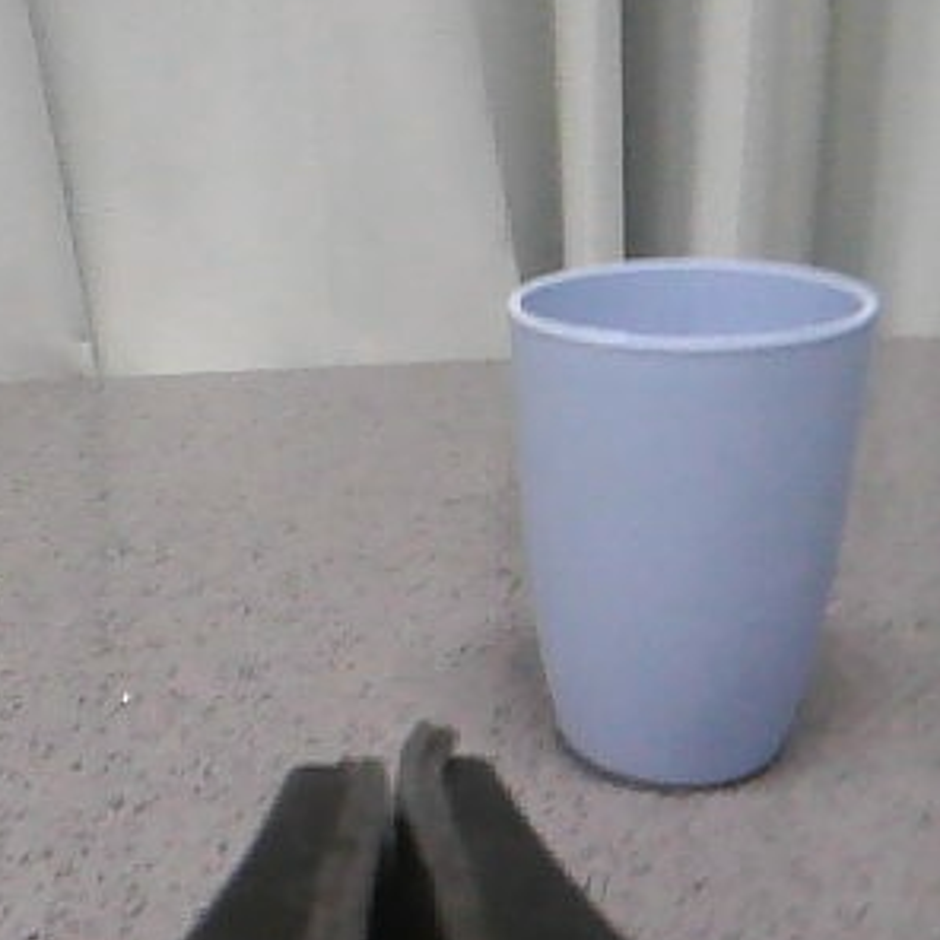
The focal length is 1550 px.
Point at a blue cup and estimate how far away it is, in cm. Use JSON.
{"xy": [690, 389], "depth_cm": 30.3}
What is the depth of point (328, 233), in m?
0.677
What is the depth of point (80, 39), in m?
0.654
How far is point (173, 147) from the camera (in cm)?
66.6
